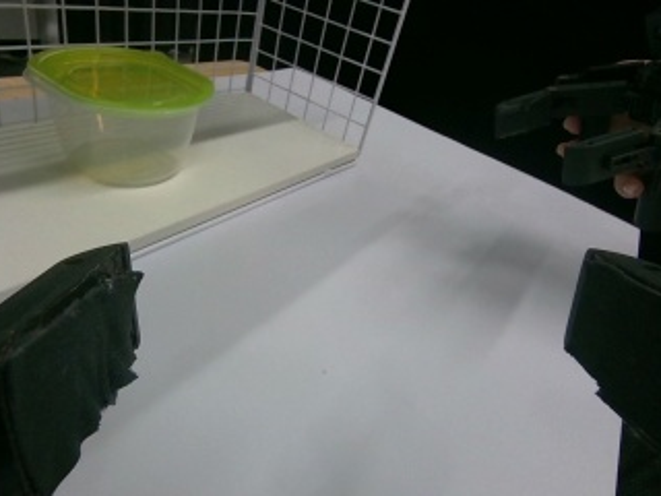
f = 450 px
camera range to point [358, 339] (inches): 10.1
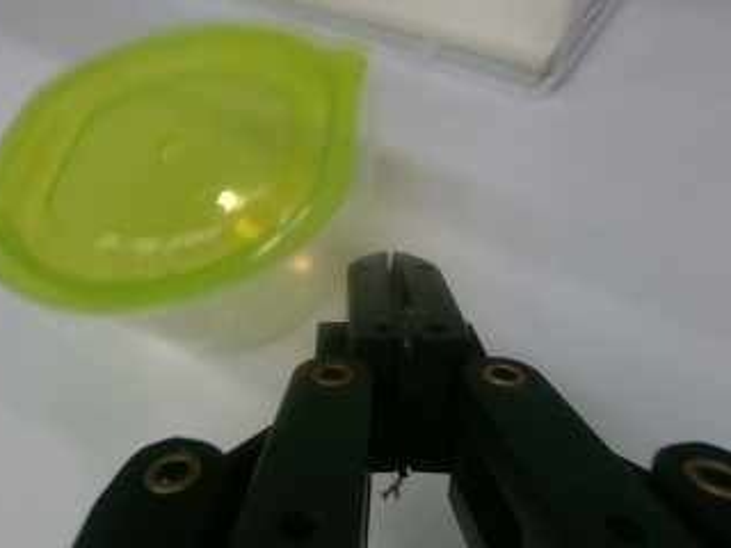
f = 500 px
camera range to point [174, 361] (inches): 6.3
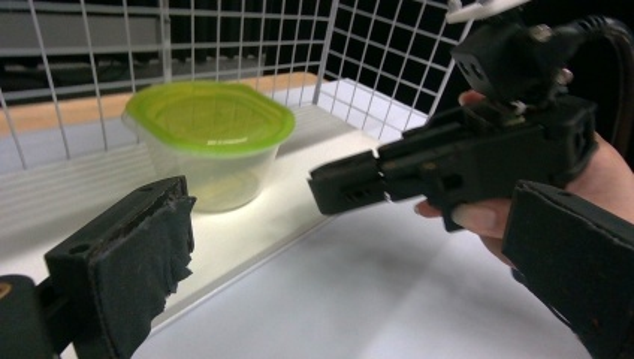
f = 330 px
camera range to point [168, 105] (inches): 9.0
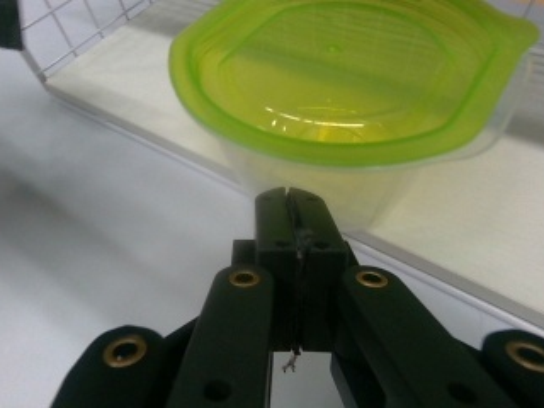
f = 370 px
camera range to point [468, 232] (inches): 5.8
